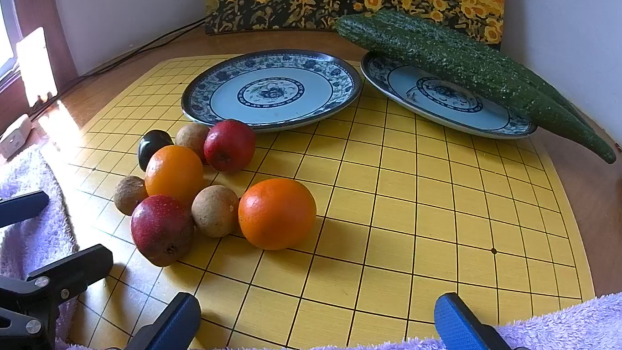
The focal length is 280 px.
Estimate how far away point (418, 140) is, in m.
0.187
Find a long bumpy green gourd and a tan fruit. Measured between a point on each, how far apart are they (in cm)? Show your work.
Long bumpy green gourd: at (445, 61), depth ~ 19.4 cm
Tan fruit: at (215, 207), depth ~ 12.1 cm
Offset in the image plane ~ 19.8 cm
Depth offset = 19.4 - 12.1 = 7.3 cm
Distance = sqrt(offset in the image plane**2 + depth offset**2) = sqrt(19.8**2 + 7.3**2) = 21.1 cm
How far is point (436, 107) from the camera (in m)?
0.209
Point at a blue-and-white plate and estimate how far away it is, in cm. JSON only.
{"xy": [270, 90], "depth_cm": 22.0}
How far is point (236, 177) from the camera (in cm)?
16.2
